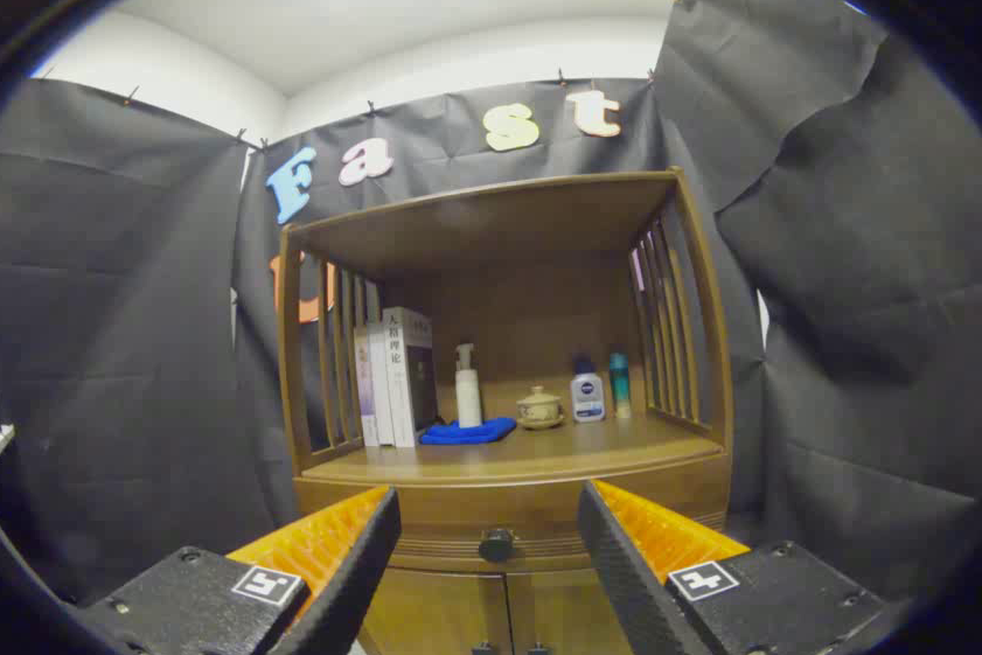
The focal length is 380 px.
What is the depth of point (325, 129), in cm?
129.9
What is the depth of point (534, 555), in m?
0.359
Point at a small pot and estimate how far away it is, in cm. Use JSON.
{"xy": [538, 405], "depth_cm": 65.3}
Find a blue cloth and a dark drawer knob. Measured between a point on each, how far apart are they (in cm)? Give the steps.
Blue cloth: pixel (445, 434), depth ~ 61.6 cm
Dark drawer knob: pixel (496, 545), depth ~ 33.0 cm
Difference in the image plane ~ 10.0 cm
Depth difference = 61.6 - 33.0 = 28.6 cm
Distance = sqrt(difference in the image plane**2 + depth difference**2) = sqrt(10.0**2 + 28.6**2) = 30.3 cm
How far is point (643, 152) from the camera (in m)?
1.076
